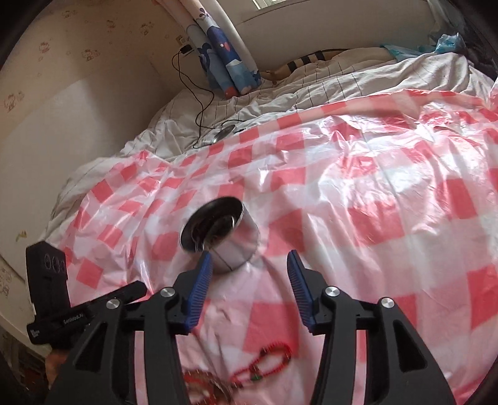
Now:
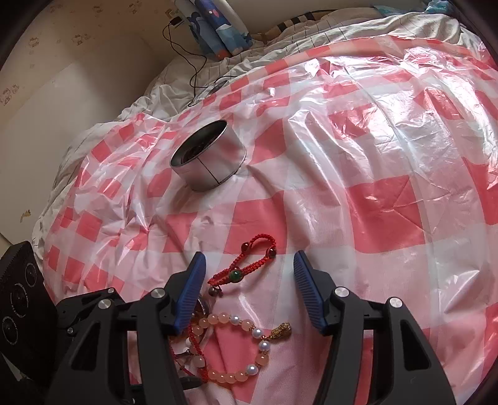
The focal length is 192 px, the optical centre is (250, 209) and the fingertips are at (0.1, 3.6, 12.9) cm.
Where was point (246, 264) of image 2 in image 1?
[265, 366]
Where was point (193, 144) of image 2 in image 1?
[203, 216]
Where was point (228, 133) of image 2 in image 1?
[243, 216]
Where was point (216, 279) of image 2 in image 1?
[237, 376]
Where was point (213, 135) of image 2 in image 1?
[223, 207]
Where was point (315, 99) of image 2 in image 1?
[334, 181]
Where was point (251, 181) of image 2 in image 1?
[267, 278]
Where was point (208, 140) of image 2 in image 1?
[218, 212]
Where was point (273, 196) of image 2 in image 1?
[290, 303]
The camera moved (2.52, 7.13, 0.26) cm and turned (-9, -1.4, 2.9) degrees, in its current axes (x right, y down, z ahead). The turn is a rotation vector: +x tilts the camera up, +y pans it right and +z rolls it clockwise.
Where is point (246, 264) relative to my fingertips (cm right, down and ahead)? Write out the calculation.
Match in image 1: (265, 366)
Lens distortion: too large to triangulate
Depth by eye ≈ 14.1 cm
Right of the camera ≈ -0.2 cm
Down from the camera ≈ 4.2 cm
Offset = (right, down, depth) - fingertips = (-0.2, 4.2, 14.1) - (0.1, 3.6, 12.9) = (-0.3, 0.6, 1.2) cm
If I closed now, would that point be between the fingertips? maybe
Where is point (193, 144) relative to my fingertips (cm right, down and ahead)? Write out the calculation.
Match in image 1: (203, 216)
Lens distortion: too large to triangulate
Depth by eye ≈ 28.0 cm
Right of the camera ≈ -8.9 cm
Down from the camera ≈ -10.2 cm
Offset = (right, down, depth) - fingertips = (-8.9, -10.2, 28.0) - (0.1, 3.6, 12.9) = (-9.0, -13.8, 15.1) cm
If I closed now, would that point be between the fingertips? no
